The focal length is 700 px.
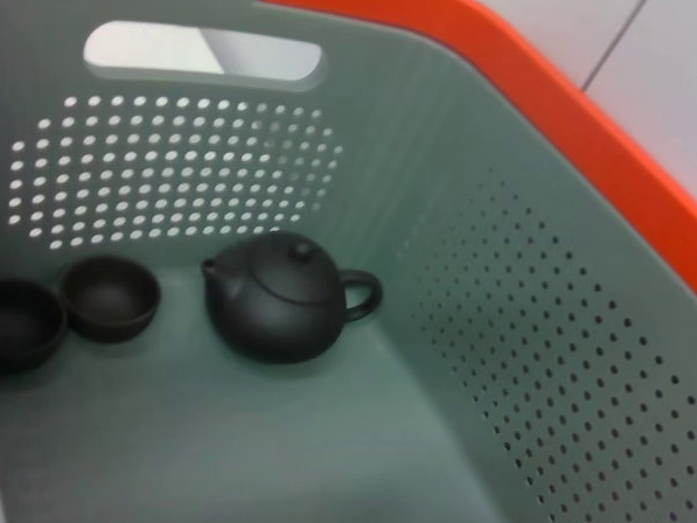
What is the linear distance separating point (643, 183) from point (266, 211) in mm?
197

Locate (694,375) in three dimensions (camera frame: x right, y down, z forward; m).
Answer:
(0.140, 0.046, 0.287)

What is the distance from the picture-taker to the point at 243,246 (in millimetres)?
394

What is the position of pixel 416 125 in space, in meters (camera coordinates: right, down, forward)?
(0.036, -0.073, 0.381)

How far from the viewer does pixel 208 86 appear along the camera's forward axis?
1.073 ft

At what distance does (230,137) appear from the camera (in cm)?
35.2

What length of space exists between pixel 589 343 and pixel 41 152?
0.851 feet

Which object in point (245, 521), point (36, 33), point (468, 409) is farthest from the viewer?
point (468, 409)

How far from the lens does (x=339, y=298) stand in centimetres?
37.7

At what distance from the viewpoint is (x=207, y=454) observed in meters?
0.34

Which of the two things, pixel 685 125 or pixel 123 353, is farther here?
pixel 123 353

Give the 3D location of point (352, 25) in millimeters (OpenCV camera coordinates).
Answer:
(2, -109, 330)

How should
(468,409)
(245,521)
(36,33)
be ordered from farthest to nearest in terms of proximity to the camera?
(468,409) → (245,521) → (36,33)

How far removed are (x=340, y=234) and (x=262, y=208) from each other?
0.06m

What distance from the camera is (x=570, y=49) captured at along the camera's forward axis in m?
0.35

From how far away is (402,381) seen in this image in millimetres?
419

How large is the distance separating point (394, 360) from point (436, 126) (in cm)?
14.3

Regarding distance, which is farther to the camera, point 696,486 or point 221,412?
point 221,412

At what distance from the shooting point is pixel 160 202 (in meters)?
0.36

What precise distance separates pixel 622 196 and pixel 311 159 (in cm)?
16.1

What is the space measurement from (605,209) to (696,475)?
0.12 m

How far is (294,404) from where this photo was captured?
37.4 centimetres
